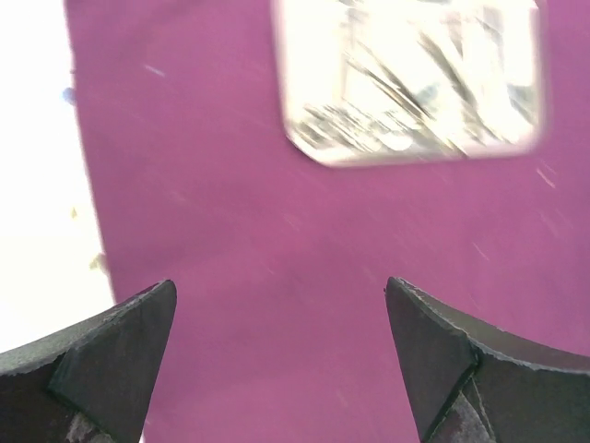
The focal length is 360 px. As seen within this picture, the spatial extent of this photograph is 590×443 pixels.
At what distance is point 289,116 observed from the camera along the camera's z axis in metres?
0.306

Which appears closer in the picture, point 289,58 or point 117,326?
point 117,326

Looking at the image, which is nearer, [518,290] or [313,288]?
[313,288]

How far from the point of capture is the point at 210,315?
296 millimetres

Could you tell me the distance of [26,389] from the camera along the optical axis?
0.215ft

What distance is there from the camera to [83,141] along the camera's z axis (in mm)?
281

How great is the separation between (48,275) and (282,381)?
207 mm

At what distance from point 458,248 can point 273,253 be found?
0.566 feet

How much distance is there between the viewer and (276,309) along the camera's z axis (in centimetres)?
30.5

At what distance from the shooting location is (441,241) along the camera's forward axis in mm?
330

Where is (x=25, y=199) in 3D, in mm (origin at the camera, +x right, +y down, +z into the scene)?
(-213, -19, 275)

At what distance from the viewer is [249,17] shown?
0.986 ft

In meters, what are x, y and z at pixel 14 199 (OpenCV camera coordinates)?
(-0.221, -0.019, 0.273)

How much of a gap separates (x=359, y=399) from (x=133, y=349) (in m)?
0.261

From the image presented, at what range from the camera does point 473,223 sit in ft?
1.100

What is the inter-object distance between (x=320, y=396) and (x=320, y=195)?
0.175 m

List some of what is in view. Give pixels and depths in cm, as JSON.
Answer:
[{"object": "tray", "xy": [414, 157], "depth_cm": 32.4}]

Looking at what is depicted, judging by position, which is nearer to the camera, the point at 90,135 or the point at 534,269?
the point at 90,135
